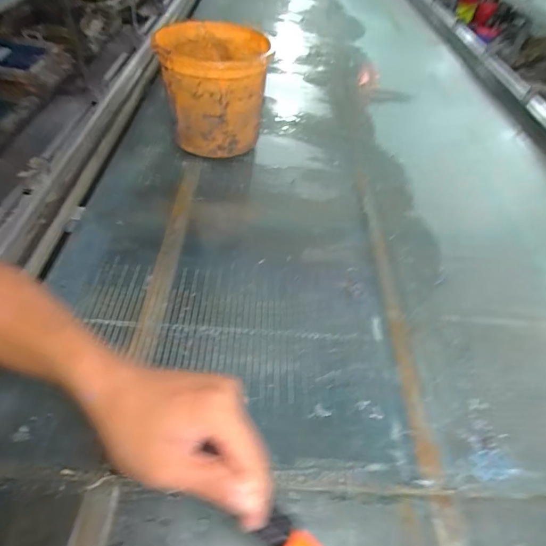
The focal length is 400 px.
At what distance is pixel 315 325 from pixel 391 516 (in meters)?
0.27

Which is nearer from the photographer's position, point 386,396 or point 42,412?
point 42,412

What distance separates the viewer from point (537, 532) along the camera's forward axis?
0.46 meters

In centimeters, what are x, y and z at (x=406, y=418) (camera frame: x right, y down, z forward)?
(18.2, 19.8, 53.9)

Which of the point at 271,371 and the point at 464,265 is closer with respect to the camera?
the point at 271,371

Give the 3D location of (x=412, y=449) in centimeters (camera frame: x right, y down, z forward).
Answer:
(18.1, 22.9, 51.2)

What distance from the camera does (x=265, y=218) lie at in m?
0.82

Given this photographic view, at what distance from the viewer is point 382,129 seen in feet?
4.30

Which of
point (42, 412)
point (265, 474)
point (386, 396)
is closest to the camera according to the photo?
point (265, 474)

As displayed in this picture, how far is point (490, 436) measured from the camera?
530mm

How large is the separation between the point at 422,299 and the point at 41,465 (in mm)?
601

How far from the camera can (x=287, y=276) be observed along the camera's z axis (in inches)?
27.60

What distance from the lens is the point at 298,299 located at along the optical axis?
66.7 centimetres

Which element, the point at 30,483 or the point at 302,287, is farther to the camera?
the point at 302,287

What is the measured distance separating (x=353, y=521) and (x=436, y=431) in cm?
16.7

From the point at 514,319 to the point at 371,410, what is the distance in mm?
322

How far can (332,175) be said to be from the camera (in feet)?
3.12

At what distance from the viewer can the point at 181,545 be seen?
0.42 m

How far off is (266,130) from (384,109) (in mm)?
459

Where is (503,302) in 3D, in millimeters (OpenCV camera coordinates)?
(401, 51, 690)

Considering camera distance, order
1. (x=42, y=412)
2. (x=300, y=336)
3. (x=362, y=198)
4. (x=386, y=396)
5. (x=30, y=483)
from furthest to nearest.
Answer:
(x=362, y=198), (x=300, y=336), (x=386, y=396), (x=42, y=412), (x=30, y=483)

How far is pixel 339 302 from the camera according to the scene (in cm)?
67.2

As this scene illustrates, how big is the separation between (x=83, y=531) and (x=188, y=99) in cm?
77.6
